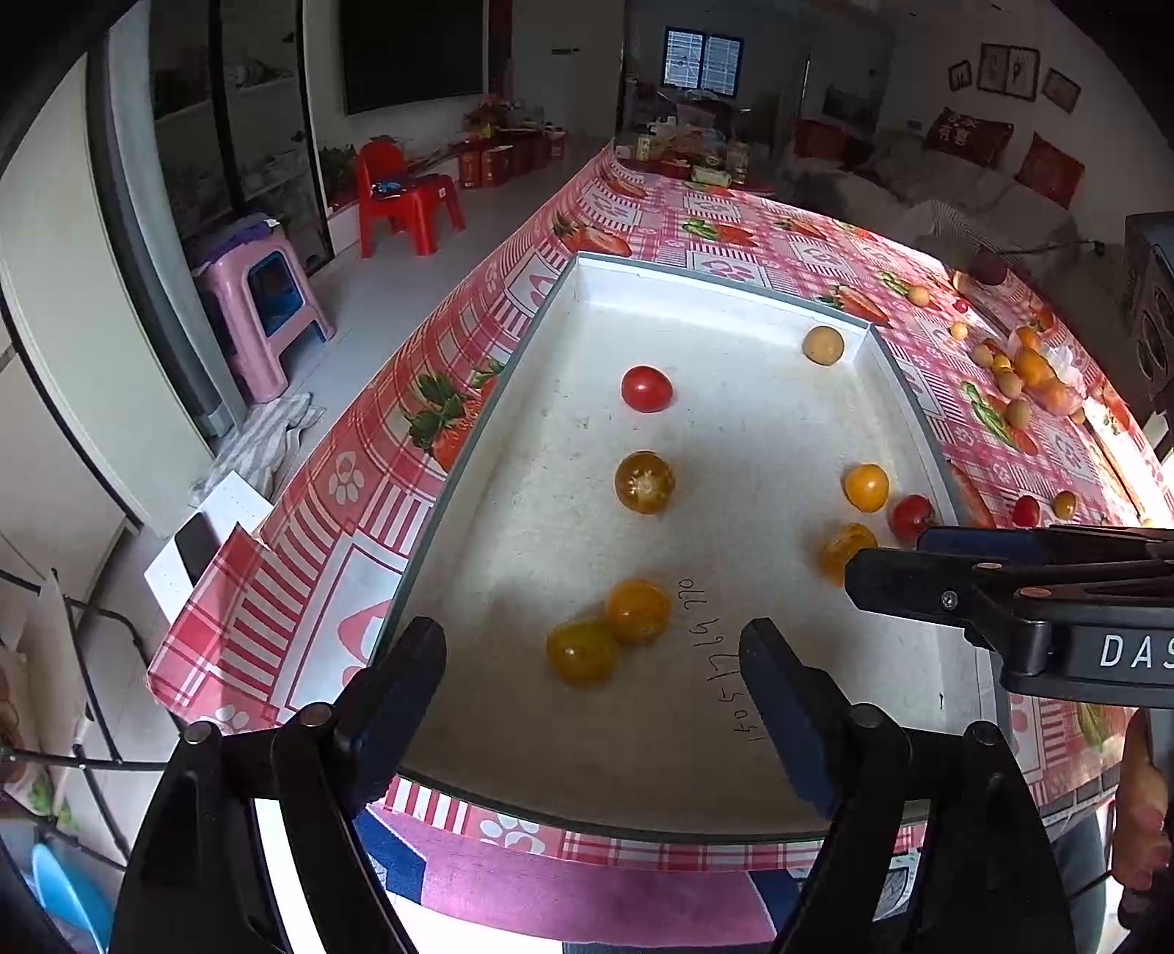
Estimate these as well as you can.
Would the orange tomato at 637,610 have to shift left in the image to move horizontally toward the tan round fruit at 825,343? no
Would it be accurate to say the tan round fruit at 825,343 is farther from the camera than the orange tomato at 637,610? yes
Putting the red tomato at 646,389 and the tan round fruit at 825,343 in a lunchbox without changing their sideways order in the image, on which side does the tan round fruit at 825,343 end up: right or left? right
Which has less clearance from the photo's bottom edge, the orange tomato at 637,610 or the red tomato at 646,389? the orange tomato
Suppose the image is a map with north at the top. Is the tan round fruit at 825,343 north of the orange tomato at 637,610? yes
